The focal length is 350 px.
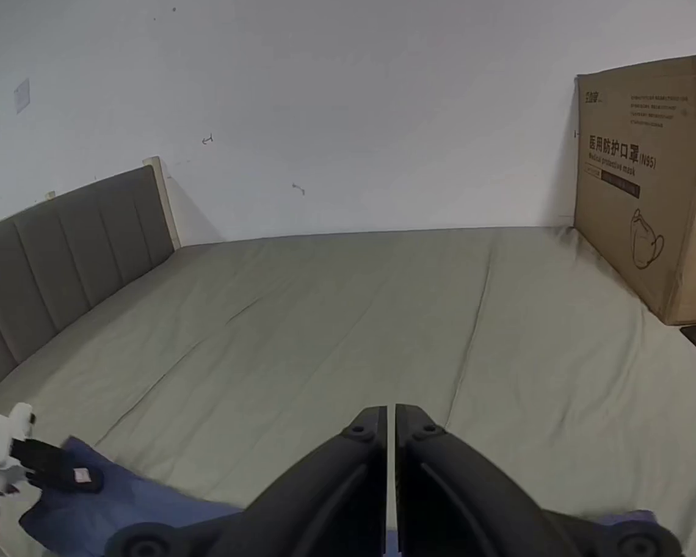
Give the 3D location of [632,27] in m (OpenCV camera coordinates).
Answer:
(0.858, -0.784, 0.625)

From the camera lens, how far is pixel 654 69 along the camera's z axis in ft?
1.317

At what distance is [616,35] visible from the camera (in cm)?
66.0

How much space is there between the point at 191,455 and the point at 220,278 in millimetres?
611

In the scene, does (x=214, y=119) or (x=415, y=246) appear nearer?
(x=415, y=246)

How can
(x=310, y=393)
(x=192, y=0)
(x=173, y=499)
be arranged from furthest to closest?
(x=192, y=0)
(x=310, y=393)
(x=173, y=499)

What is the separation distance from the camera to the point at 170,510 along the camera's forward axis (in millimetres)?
317

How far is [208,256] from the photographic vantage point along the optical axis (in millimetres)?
1165

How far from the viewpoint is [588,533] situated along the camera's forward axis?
0.047 m

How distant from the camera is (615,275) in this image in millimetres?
644

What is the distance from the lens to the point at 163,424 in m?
0.453

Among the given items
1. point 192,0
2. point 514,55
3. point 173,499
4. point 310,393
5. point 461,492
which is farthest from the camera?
point 192,0

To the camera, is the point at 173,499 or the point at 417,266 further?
the point at 417,266

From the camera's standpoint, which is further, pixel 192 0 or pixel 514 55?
pixel 192 0

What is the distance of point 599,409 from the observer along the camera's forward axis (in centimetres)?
35.3

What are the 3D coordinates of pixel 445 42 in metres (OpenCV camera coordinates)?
(0.272, -0.696, 0.837)

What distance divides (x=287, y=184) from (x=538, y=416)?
40.40 inches

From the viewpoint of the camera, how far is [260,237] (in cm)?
127.0

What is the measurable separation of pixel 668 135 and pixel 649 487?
58.8 cm

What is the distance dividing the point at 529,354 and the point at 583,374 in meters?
0.094

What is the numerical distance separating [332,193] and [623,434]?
3.374 ft

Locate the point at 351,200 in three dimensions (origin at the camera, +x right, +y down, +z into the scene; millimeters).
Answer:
(11, -258, 1125)

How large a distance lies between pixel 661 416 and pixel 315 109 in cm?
114.2
